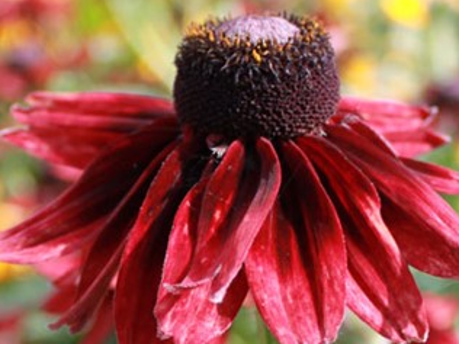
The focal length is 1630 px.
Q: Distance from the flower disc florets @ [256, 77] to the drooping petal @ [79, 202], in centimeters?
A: ~2.7 cm
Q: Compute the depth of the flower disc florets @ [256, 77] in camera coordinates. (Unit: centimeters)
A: ~19.9 cm
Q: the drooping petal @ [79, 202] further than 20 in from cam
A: no
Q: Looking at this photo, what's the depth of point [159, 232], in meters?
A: ~0.188 m
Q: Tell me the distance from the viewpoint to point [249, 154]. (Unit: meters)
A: ~0.197 m
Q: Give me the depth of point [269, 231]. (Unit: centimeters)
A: ~18.6 cm
